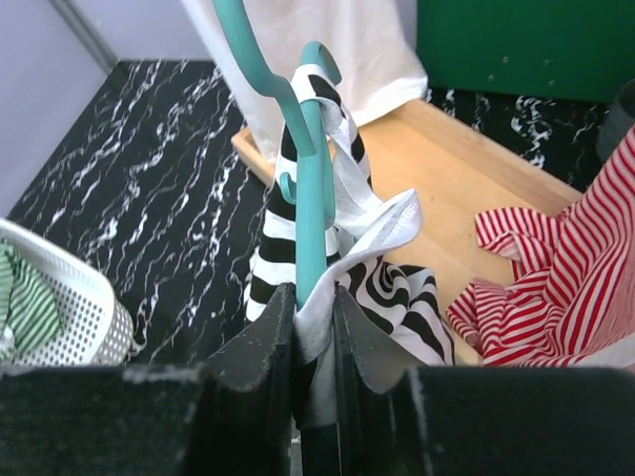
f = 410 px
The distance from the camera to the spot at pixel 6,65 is 28.3 inches.
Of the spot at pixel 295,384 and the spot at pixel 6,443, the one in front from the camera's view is the spot at pixel 6,443.
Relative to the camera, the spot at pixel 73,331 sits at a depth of 22.5 inches.
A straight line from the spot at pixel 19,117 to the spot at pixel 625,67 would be 38.1 inches long.
